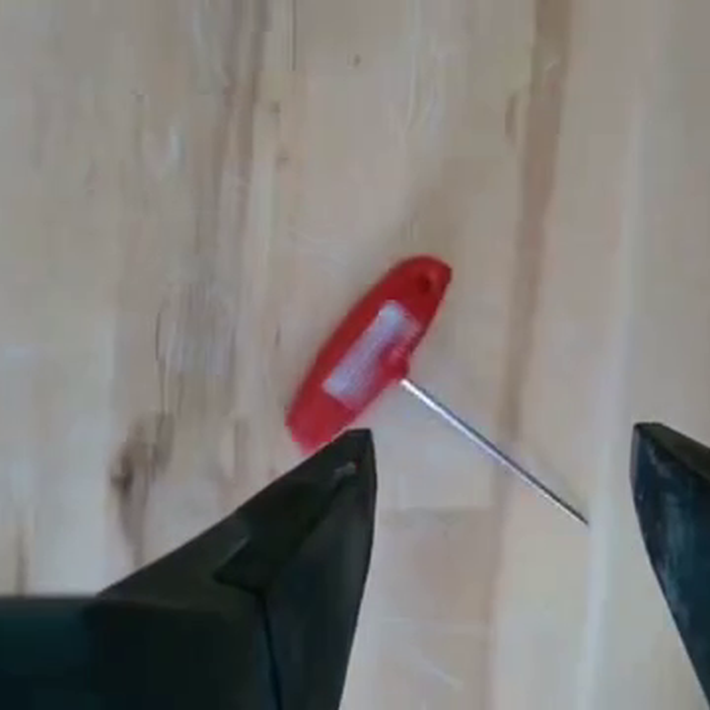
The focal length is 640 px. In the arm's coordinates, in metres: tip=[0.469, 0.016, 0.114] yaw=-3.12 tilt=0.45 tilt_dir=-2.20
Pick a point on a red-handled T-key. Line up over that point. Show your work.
Red-handled T-key: at (367, 352)
Spot straight below the gripper: (374, 405)
Gap right in the picture ≈ -0.004 m
Gap up in the picture ≈ 0.018 m
Picture right, in the arm's axes = (cos(yaw), sin(yaw)) = (cos(-3.12), sin(-3.12)) = (-1.000, -0.022)
Picture up, in the arm's axes = (-sin(yaw), cos(yaw)) = (0.022, -1.000)
Move = gap right * picture right + gap up * picture up = -0.004 * (-1.000, -0.022) + 0.018 * (0.022, -1.000) = (0.004, -0.018) m
Goal = tip + move = (0.469, 0.016) + (0.004, -0.018) = (0.473, -0.002) m
Length of the move = sqrt(0.004^2 + (-0.018)^2) = 0.018 m
Lined up before the move (within 0.02 m)? 0.018 < 0.02, so yes
